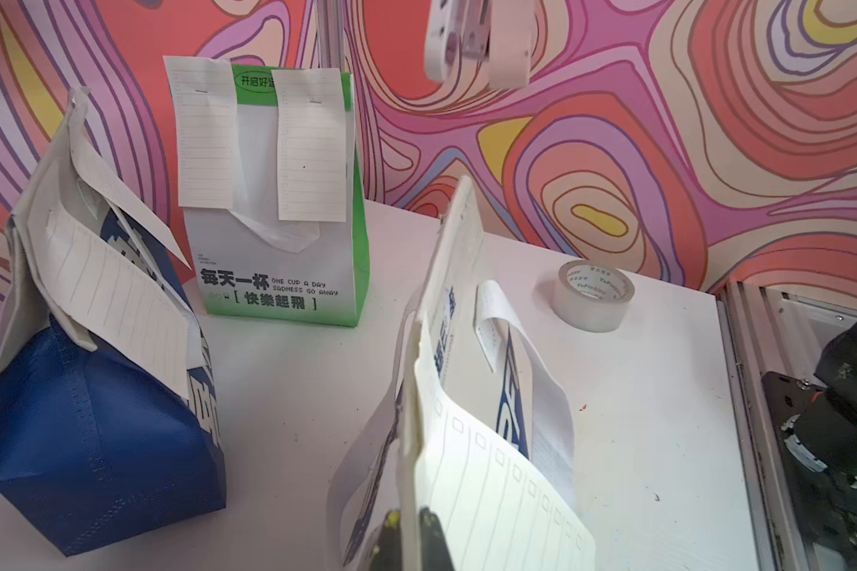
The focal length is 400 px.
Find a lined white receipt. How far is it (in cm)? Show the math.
Position in the image: (312, 114)
Edges: (278, 147), (346, 143)
Size in pixels = √((346 − 278)² + (147 − 143)²) = 68 px
Real size ≈ 7.0 cm
Depth = focal length × real size / size in pixels = 400 × 7.0 / 68 = 41.2 cm
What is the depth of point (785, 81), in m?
0.496
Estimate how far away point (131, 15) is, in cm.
45.9
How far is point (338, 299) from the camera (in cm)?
49.6
